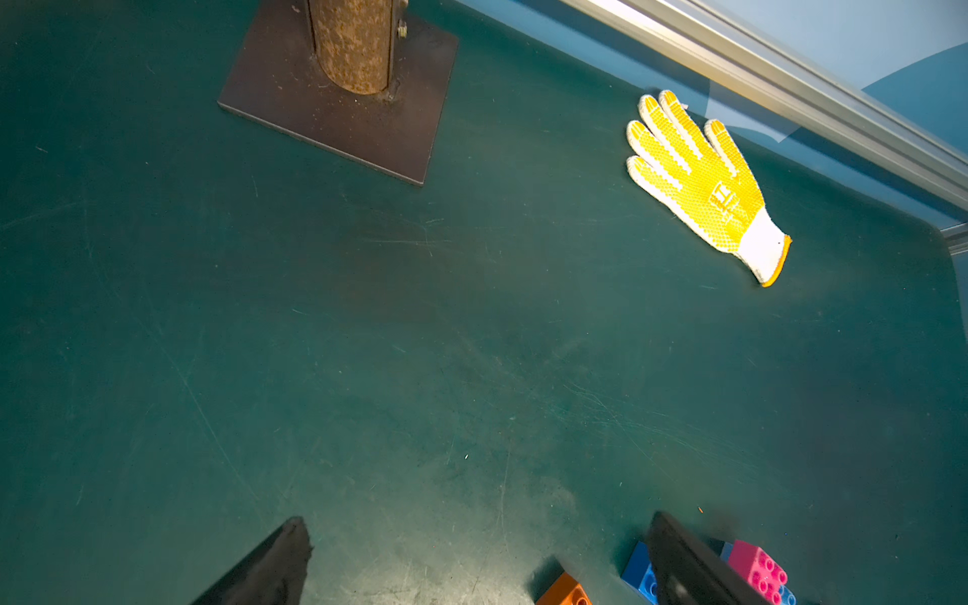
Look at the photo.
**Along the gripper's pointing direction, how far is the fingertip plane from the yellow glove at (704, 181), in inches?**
12.6 inches from the fingertips.

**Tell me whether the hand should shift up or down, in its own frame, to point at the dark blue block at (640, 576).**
In the end effector's frame, the vertical direction toward the dark blue block at (640, 576) is down.

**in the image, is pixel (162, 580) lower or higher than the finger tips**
In the image, pixel (162, 580) appears lower than the finger tips.

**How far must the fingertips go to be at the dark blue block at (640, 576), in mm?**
237 millimeters in a straight line.

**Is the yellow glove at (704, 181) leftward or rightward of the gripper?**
Right.

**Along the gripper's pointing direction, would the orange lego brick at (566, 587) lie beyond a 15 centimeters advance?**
Nope.

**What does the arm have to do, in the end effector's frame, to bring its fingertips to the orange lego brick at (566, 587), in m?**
Move the gripper 0.061 meters to the right, 0.176 meters down and 0.070 meters forward.

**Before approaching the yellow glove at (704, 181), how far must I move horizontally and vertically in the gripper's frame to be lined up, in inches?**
To center the yellow glove at (704, 181) on the tool axis, the gripper moves 9.4 inches to the right and 1.9 inches up.

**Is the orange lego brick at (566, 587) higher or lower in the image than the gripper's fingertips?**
In the image, the orange lego brick at (566, 587) appears lower than the gripper's fingertips.

